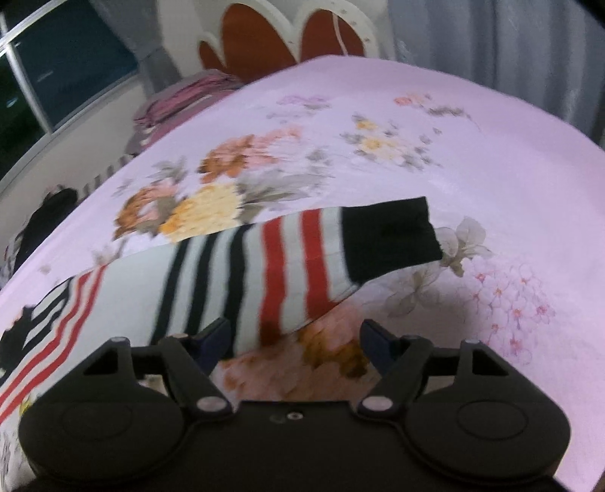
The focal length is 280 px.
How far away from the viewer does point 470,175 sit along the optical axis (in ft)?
0.821

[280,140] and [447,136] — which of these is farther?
[280,140]

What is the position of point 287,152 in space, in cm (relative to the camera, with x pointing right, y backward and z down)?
(-1.2, -35.8, -13.9)

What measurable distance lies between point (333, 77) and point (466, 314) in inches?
20.91

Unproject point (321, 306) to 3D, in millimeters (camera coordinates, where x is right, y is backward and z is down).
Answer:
(18, -207, 36)

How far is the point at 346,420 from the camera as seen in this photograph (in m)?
0.052

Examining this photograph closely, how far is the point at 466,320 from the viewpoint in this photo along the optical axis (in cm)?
17.0

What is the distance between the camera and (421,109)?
347 millimetres

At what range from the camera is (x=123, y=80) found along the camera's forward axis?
1.334 metres

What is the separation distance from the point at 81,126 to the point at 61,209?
2.318ft

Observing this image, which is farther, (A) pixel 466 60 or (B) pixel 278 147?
(A) pixel 466 60

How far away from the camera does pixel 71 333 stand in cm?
25.2

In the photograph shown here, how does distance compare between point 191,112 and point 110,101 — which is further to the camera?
point 110,101

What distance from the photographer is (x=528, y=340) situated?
0.144m

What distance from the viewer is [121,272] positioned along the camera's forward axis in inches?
11.93

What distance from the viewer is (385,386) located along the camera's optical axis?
0.063 m

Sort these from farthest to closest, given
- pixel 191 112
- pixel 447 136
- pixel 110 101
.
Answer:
pixel 110 101 → pixel 191 112 → pixel 447 136

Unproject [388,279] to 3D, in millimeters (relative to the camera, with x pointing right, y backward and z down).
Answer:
(71, -208, 17)

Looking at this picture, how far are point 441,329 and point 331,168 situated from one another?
0.709 feet

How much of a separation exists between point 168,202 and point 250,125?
7.72 inches

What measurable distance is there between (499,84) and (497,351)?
1.956 ft

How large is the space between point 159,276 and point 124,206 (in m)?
0.223

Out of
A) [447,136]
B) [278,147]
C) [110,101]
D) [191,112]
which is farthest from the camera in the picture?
[110,101]
